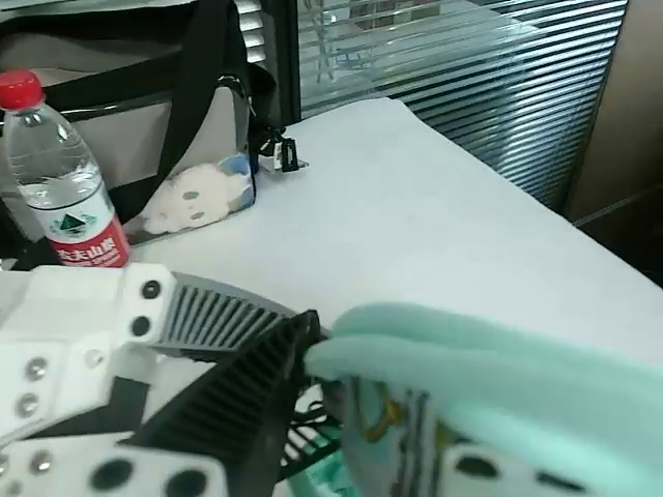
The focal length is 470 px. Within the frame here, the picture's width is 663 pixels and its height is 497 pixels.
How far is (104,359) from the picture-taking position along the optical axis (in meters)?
0.12

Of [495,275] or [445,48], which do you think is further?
[445,48]

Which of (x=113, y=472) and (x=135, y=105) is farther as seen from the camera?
(x=135, y=105)

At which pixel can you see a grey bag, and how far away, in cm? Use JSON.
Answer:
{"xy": [146, 93], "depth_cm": 42.6}

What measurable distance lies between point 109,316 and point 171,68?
0.38 meters

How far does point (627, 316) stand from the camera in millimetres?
459

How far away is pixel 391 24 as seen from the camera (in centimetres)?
75.2

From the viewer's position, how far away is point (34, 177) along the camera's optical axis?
377 mm

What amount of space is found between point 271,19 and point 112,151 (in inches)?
12.24

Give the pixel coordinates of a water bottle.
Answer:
[62, 176]

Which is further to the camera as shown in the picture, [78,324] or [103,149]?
[103,149]

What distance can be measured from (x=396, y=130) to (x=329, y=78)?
0.497 ft

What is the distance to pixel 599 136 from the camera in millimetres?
1079

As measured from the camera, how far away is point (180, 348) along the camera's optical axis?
0.13m

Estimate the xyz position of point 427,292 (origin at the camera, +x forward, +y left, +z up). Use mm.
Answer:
(485, -89, -45)

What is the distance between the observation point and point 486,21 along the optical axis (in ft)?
2.73

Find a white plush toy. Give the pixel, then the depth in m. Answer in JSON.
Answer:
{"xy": [198, 202], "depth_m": 0.519}

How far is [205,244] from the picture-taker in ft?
1.75

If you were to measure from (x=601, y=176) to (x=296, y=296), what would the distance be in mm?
1009

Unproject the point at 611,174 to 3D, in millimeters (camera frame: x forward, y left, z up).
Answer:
(1190, -685, 189)
